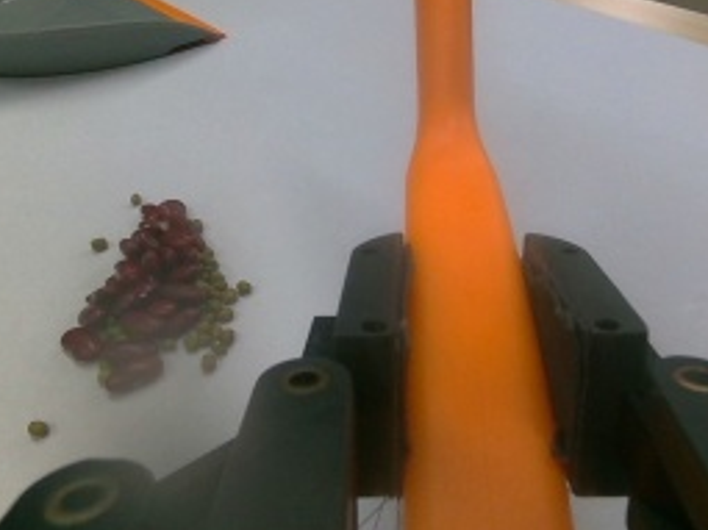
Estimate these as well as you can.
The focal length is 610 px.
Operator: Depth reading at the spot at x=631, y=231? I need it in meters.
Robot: 0.217
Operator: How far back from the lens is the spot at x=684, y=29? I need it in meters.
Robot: 0.388
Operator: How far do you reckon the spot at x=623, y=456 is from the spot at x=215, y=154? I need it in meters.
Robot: 0.235
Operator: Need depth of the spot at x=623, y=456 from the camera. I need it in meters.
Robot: 0.074
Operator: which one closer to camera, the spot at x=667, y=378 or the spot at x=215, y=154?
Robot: spot at x=667, y=378
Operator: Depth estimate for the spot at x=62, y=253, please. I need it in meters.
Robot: 0.233
